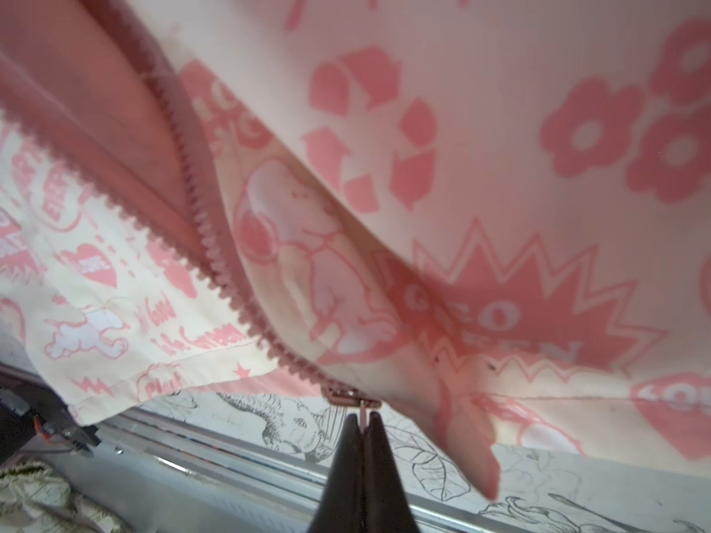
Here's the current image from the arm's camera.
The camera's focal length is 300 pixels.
Does pixel (66, 371) sit beyond the 0.4 meters mark from the camera? Write 1 for yes and 0 for no.
=> 0
Does pixel (469, 493) sit beyond the 0.09 meters mark from the camera? Write 1 for yes and 0 for no.
=> 1
Does pixel (551, 456) sit beyond the 0.2 meters mark from the camera? Write 1 for yes and 0 for no.
=> 0
